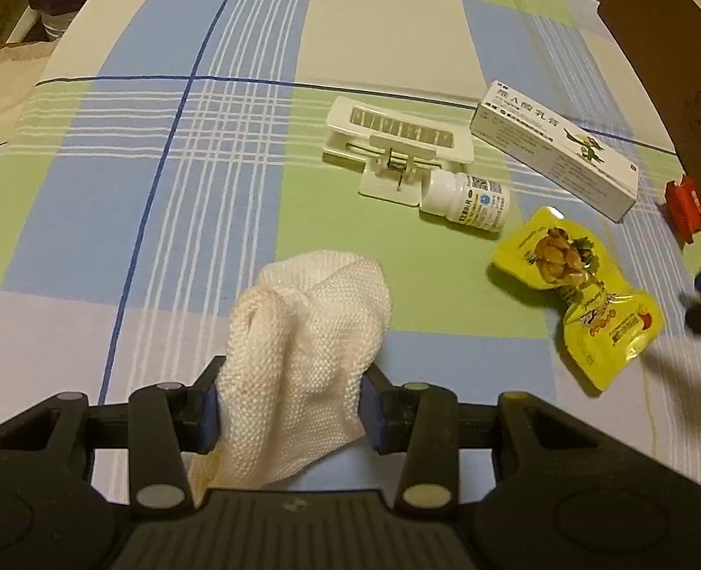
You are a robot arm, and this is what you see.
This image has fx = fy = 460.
> Please report the distance between the lens and the small white bottle at [464, 201]. (Unit: inches) No need to be exact. Use a full sentence.
In this image, the depth of the small white bottle at [464, 201] is roughly 9 inches.
> what depth is the bunched white knitted cloth at [306, 350] at
(Unit: inches) No need to be exact. Use a full sentence.
By my estimate, the bunched white knitted cloth at [306, 350] is 5 inches from the camera.
> How far is the red packet at [683, 201] away from the crumpled yellow snack pouch at [579, 292]? (Unit: inches) No need to be exact. Use a full sentence.
The crumpled yellow snack pouch at [579, 292] lies at a distance from the red packet at [683, 201] of about 6 inches.
> distance from camera to point [145, 16]? (Unit: inches) No need to be exact. Use a full sentence.
Point [145, 16] lies at roughly 12 inches from the camera.
> Tell me the distance from the viewpoint to the crumpled yellow snack pouch at [579, 292]. (Unit: inches) No need to be exact. Use a full sentence.
The camera is separated from the crumpled yellow snack pouch at [579, 292] by 9 inches.
> Is point [190, 379] further back in the scene than point [528, 325]?
Nope
> Checking: how far is the checked tablecloth at [123, 210] from the small white bottle at [464, 201]? (Unit: inches) No need to be exact. Use a full sentence.
The Euclidean distance from the checked tablecloth at [123, 210] to the small white bottle at [464, 201] measures 7 inches.
> Determine whether the red packet at [683, 201] is positioned farther from the camera than the checked tablecloth at [123, 210].
Yep
